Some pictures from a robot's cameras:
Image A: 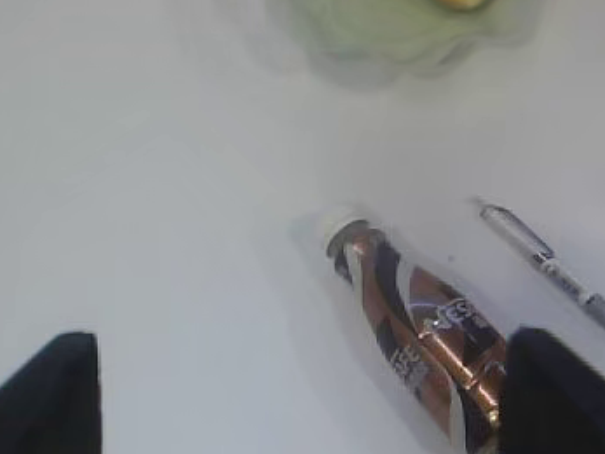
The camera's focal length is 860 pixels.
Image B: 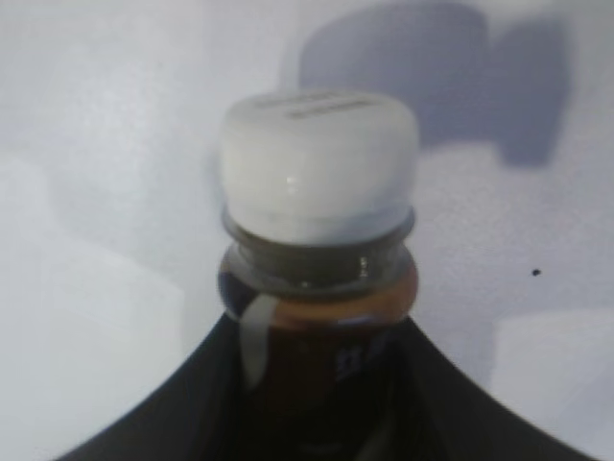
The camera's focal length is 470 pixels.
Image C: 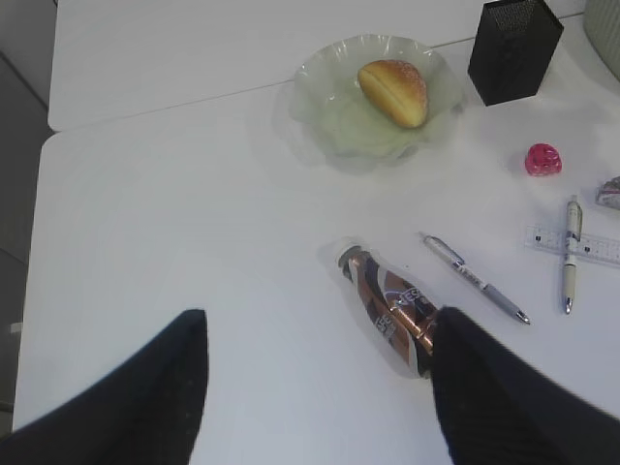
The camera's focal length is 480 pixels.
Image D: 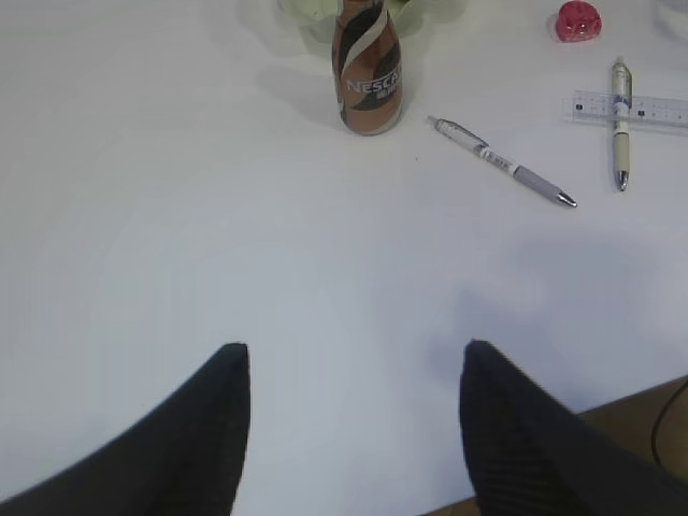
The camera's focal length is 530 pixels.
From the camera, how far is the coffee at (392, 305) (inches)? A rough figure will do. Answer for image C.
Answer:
About 18 inches from the camera.
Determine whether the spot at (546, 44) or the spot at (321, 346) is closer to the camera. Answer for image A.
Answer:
The spot at (321, 346), I think.
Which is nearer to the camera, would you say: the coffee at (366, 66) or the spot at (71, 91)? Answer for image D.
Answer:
I'd say the coffee at (366, 66).
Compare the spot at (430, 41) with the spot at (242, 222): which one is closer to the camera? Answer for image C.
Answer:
That would be the spot at (242, 222).
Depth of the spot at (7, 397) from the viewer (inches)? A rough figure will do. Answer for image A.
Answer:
I'd say 4 inches.
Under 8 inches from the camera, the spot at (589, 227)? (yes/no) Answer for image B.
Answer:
Yes.
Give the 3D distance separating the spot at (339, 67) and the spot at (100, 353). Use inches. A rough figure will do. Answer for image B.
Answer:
Somewhere around 4 inches.
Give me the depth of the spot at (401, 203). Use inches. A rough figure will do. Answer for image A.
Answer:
22 inches.
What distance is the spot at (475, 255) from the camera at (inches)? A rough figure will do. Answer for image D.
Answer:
Depth: 16 inches.
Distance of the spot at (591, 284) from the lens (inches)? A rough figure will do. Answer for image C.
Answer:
I'd estimate 20 inches.
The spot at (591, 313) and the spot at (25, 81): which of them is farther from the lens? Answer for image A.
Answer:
The spot at (25, 81) sits farther back.
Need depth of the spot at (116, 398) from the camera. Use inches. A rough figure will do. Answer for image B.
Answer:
About 6 inches.
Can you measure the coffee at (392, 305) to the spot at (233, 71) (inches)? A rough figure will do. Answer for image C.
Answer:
approx 18 inches
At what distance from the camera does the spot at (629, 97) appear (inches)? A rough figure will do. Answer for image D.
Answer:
Depth: 18 inches.
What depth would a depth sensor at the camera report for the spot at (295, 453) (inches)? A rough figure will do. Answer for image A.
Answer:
Depth: 20 inches.
